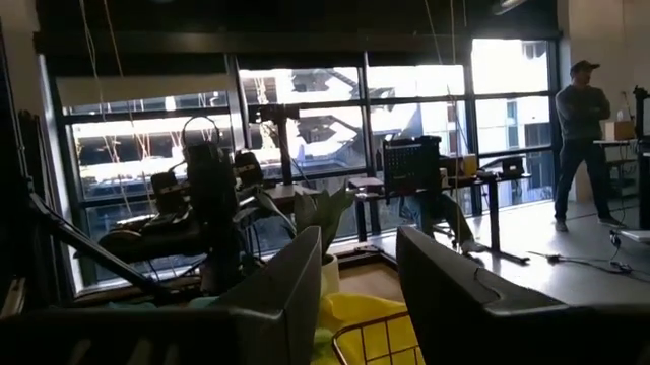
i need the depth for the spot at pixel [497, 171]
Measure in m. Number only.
3.486
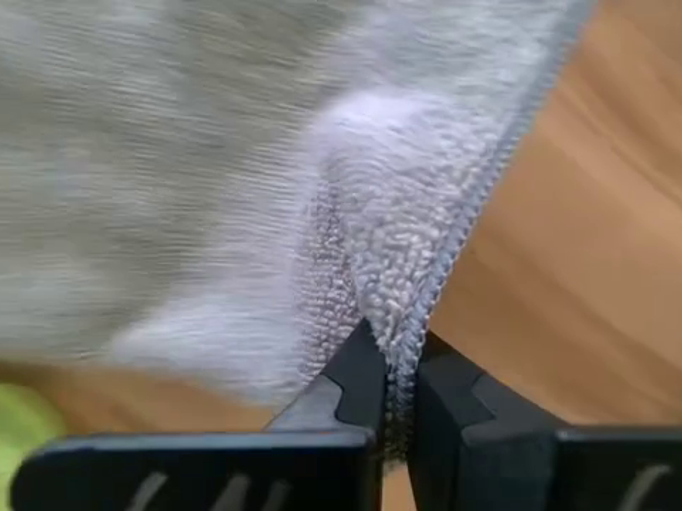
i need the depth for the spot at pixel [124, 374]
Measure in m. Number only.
0.176
